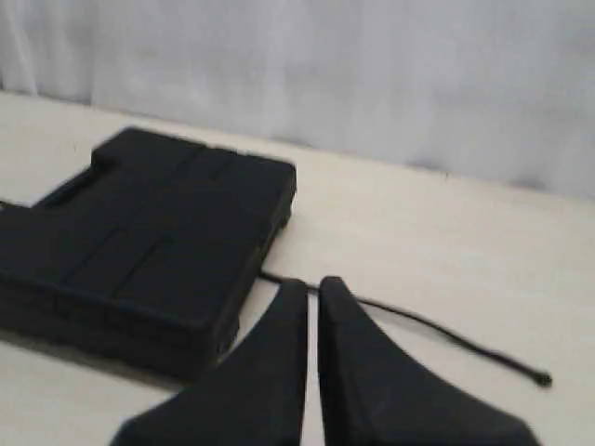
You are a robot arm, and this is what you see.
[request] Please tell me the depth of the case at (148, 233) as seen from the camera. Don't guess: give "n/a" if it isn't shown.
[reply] 37.1 centimeters
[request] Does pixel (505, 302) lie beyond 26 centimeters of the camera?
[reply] Yes
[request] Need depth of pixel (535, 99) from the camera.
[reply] 58.4 centimeters
